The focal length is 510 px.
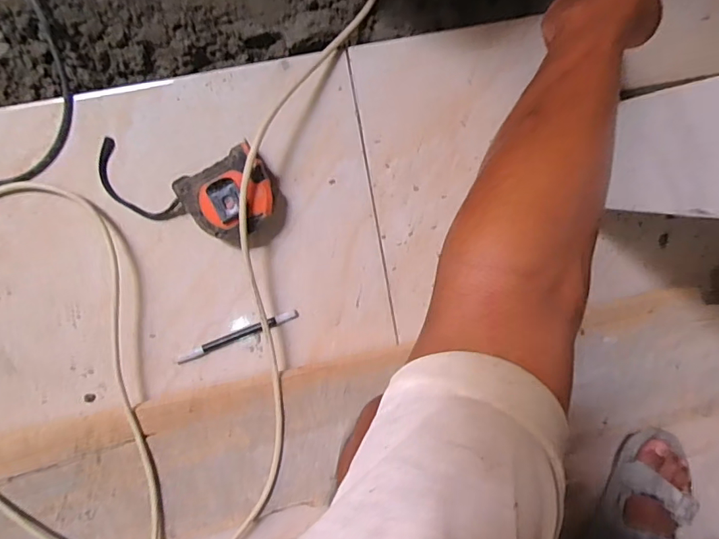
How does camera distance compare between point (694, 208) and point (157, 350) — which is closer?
point (694, 208)

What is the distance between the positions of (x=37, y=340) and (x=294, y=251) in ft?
1.014

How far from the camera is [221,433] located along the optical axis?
0.567 metres

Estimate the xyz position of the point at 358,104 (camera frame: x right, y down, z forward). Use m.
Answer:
(-0.002, -0.174, 0.536)

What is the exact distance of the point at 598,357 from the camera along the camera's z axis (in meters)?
0.596

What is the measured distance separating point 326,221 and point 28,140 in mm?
311

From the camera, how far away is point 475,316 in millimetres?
224

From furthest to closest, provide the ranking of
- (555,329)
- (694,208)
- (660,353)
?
(660,353) > (694,208) > (555,329)

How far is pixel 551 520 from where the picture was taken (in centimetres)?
19.5

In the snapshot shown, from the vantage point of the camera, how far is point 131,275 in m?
0.531

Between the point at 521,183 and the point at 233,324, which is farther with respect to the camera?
the point at 233,324

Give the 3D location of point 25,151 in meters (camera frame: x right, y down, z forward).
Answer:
(-0.339, -0.119, 0.511)

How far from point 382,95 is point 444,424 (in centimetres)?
42.0

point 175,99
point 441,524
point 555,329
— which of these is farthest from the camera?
point 175,99

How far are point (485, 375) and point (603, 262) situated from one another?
46.2 cm

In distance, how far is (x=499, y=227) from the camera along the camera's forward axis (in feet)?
0.785

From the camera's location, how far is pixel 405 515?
178 millimetres

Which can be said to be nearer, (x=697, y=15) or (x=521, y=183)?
(x=521, y=183)

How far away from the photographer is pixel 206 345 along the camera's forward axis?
563 mm

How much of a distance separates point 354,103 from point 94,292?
13.55 inches

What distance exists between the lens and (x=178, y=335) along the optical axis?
1.831 ft

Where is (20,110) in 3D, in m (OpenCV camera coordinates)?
(-0.339, -0.159, 0.504)

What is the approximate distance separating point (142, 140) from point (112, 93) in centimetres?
5.1
